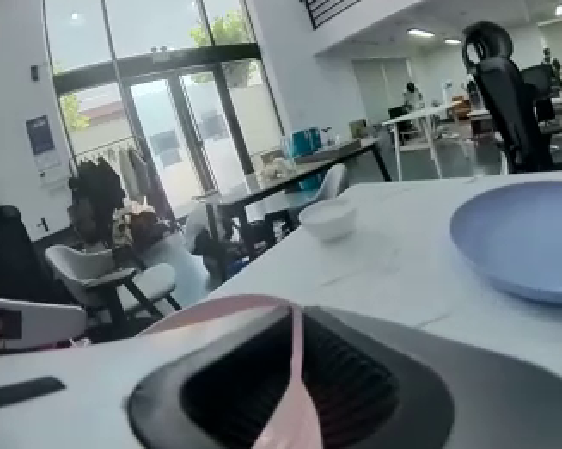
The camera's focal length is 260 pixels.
The depth of the spot at pixel (236, 140) is 4.31 m.
Taking depth into account, the spot at pixel (74, 49) and the spot at pixel (451, 54) are 8.27 m apart.
From the camera's viewpoint, the farther of the spot at pixel (348, 291) and the spot at pixel (73, 67) is the spot at pixel (73, 67).
Measured from the camera, the spot at pixel (224, 124) is 4.18 m away.
The estimated depth of the spot at pixel (451, 54) from the camera is 5.15 m.
